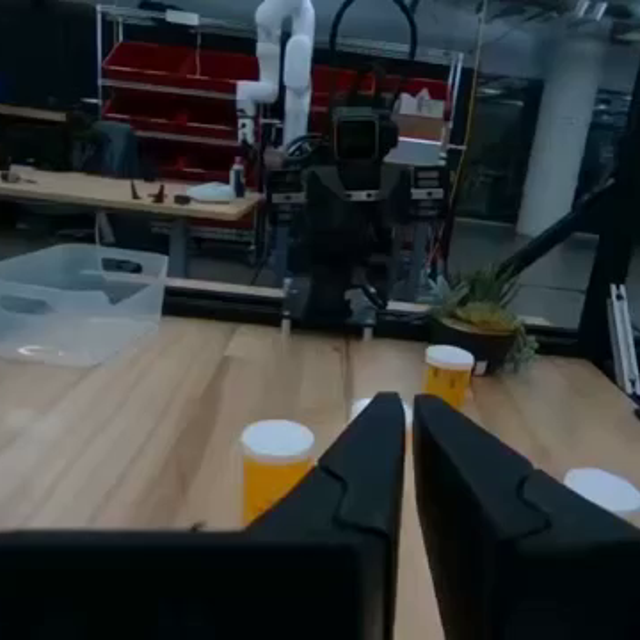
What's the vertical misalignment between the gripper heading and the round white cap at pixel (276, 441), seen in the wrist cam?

13.7cm down relative to the gripper axis.

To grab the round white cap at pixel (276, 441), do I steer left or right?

Hmm, left.

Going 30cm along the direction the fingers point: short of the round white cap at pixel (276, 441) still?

No

